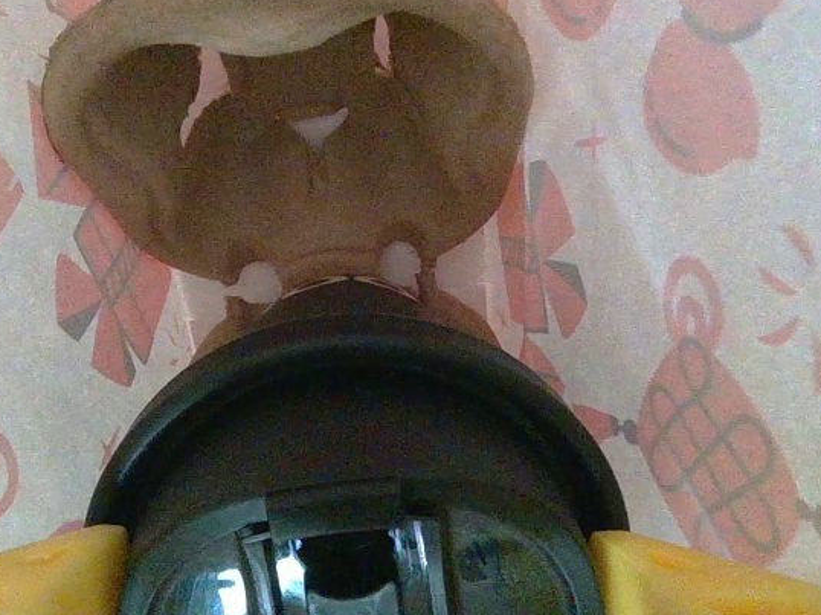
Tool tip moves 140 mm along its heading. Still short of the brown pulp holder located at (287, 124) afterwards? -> nope
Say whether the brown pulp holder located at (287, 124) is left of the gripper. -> yep
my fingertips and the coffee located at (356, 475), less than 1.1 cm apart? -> nope
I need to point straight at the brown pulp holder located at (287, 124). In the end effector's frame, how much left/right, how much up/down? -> 20 mm left, then 54 mm up
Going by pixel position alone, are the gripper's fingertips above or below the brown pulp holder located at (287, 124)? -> below
